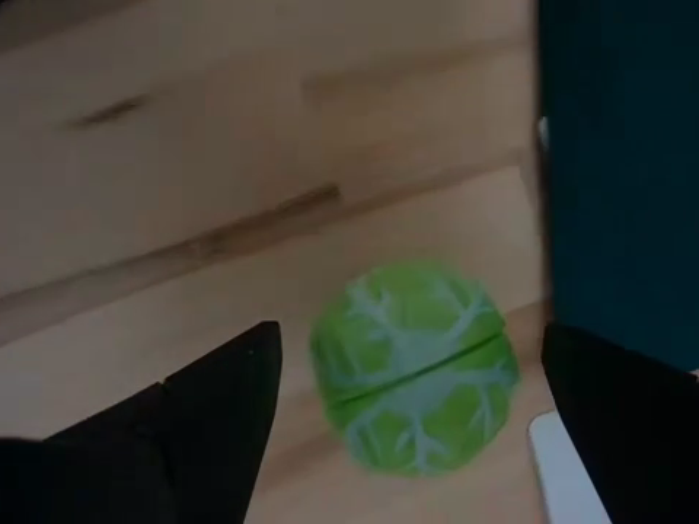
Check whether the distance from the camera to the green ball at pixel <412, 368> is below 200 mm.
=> Yep
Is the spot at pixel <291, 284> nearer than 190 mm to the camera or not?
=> Yep
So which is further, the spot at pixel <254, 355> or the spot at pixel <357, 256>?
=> The spot at pixel <357, 256>
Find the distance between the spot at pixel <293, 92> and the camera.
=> Around 127 mm
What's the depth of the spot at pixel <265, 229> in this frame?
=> Around 133 mm
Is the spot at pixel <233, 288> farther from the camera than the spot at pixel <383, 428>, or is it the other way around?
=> The spot at pixel <233, 288>
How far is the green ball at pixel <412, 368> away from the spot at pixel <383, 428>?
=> Around 15 mm
